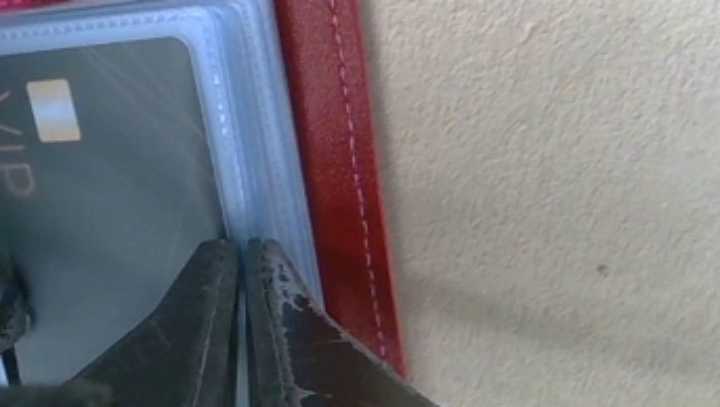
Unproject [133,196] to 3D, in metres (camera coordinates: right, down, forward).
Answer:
(-0.039, -0.001, 0.154)

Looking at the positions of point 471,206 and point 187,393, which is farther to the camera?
point 471,206

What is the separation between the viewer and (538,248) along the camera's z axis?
0.160 m

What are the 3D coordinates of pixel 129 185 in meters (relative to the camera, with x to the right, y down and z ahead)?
(-0.040, -0.003, 0.154)

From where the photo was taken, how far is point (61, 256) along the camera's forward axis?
163mm

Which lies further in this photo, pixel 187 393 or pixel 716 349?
pixel 716 349

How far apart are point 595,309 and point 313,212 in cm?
5.0

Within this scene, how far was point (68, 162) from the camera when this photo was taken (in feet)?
0.509

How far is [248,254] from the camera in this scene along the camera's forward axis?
13.8 centimetres

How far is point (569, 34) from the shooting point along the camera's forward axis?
5.72 inches

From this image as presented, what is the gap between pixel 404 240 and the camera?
0.537 ft

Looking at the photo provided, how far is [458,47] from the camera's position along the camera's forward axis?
0.149 meters

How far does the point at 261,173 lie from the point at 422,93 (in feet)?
0.098

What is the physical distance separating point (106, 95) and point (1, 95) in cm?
2.1

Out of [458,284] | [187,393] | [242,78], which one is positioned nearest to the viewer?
[187,393]

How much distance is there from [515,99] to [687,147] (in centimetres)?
2.7

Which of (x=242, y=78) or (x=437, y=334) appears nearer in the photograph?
(x=242, y=78)

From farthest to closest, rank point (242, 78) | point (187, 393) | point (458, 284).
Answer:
point (458, 284), point (242, 78), point (187, 393)

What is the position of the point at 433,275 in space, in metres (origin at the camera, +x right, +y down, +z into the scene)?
(0.012, 0.012, 0.165)

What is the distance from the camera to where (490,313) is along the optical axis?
16.6cm

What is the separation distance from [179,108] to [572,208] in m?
0.067

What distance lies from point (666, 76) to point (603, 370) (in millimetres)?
53

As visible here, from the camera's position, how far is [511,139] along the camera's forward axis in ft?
0.503
